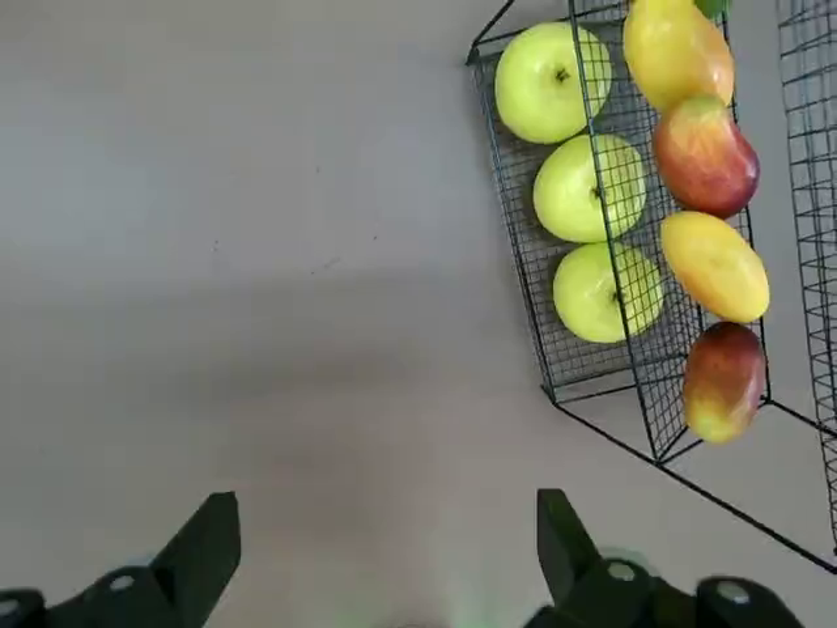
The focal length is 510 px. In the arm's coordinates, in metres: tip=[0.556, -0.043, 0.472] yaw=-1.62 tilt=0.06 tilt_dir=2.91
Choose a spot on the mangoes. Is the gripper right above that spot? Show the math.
Mangoes: at (716, 266)
Where the gripper would land: (418, 293)
Offset right in the image ≈ 0.233 m
Offset up in the image ≈ 0.048 m
Image right, in the arm's axes = (cos(yaw), sin(yaw)) = (cos(-1.62), sin(-1.62)) = (-0.049, -0.999)
Image up, in the arm's axes = (-sin(yaw), cos(yaw)) = (0.999, -0.049)
Move = offset right × image right + offset up × image up = 0.233 × (-0.049, -0.999) + 0.048 × (0.999, -0.049) = (0.037, -0.235) m
Target = tip + move = (0.556, -0.043) + (0.037, -0.235) = (0.593, -0.278) m
Length of the move = √(0.037² + (-0.235)²) = 0.238 m
Lined up (within 0.02 m)? 0.238 ≥ 0.02, so no
